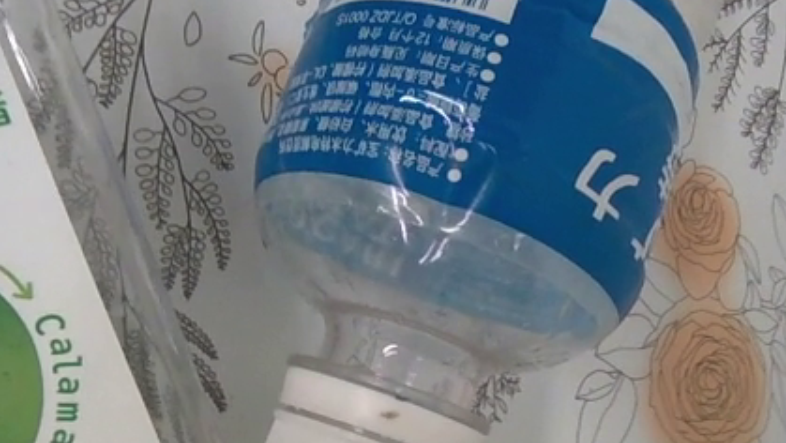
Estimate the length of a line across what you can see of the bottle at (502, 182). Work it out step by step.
Actual size ≈ 5.5 cm
Endpoints: (278, 115), (656, 228)
Size in pixels = √((656 − 278)² + (228 − 115)²) = 395 px
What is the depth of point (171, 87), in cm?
13.4
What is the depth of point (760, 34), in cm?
20.5
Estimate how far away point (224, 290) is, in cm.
13.5
